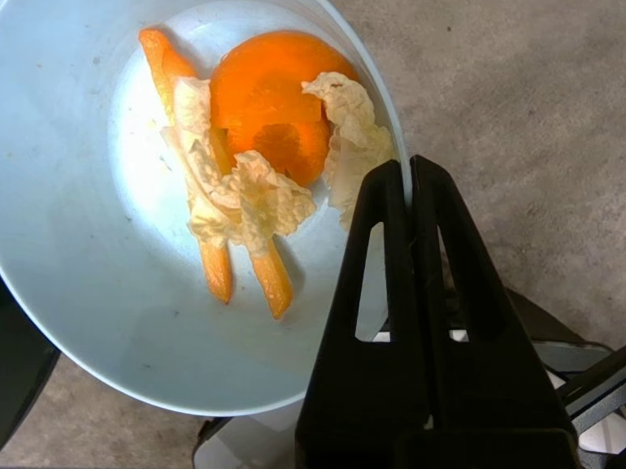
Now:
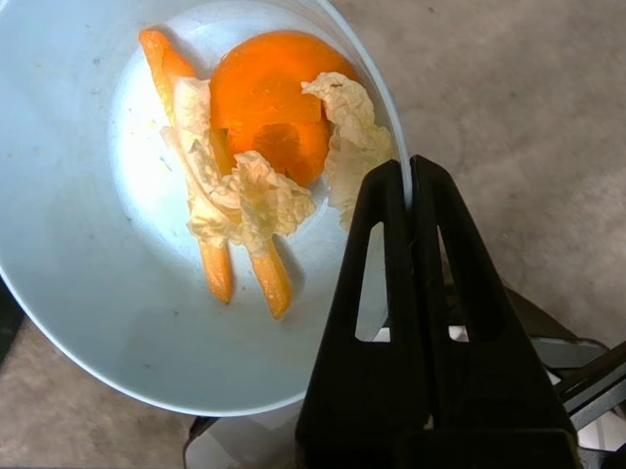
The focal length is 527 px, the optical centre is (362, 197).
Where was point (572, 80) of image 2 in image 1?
[590, 98]
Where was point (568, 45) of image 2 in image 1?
[586, 63]
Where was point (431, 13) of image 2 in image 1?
[449, 32]
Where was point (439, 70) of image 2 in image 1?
[457, 88]
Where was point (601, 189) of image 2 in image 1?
[619, 205]
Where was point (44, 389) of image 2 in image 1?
[65, 403]
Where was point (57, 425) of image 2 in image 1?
[78, 438]
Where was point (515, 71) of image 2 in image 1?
[532, 88]
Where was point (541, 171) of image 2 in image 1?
[559, 187]
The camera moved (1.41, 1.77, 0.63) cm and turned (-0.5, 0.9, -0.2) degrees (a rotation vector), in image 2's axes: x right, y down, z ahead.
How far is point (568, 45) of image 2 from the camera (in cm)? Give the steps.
Same point in image 1: (586, 63)
Lens distortion: small
Without the rotation = (586, 63) rotated by (0.5, -0.9, 0.2) degrees = (577, 60)
Parallax in y = 60 - 45 = 15 px
Pixels from centre = 60 - 197 = -137 px
Depth = (focal length * move down - pixels from centre * move ahead) / parallax = (527 * 1.77 - (-137) * 0.63) / 15 = (932.79 - (-86.31)) / 15 = 1019.1 / 15 = 67.9 cm
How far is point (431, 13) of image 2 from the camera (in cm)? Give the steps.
Same point in image 1: (449, 32)
Lens distortion: small
Without the rotation = (449, 32) rotated by (0.5, -0.9, 0.2) degrees = (441, 28)
Parallax in y = 28 - 13 = 15 px
Pixels from centre = 28 - 197 = -169 px
Depth = (focal length * move down - pixels from centre * move ahead) / parallax = (527 * 1.77 - (-169) * 0.63) / 15 = (932.79 - (-106.47)) / 15 = 1039.26 / 15 = 69.3 cm
